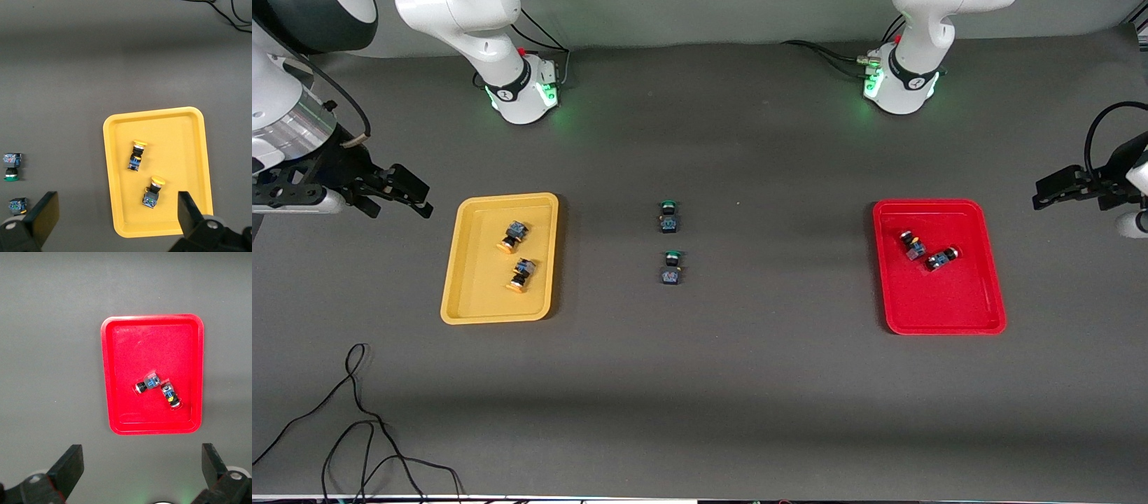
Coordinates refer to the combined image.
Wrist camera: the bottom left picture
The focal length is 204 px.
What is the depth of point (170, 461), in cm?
64.2
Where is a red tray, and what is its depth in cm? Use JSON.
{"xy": [143, 341], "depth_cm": 55.3}
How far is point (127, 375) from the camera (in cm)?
57.6
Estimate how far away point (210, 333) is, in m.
0.549
